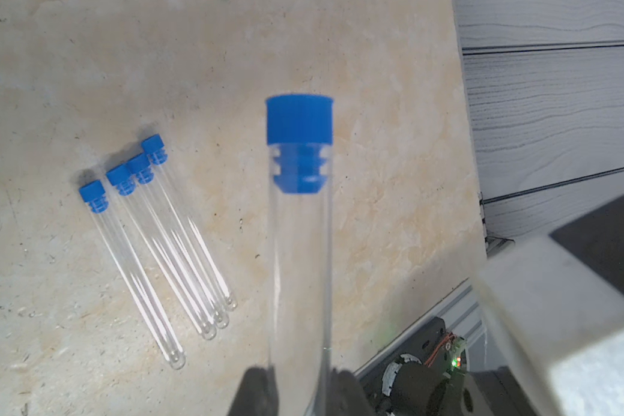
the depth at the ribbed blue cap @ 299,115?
8.0 cm from the camera.

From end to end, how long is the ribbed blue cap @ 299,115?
My estimate is 1.3 cm.

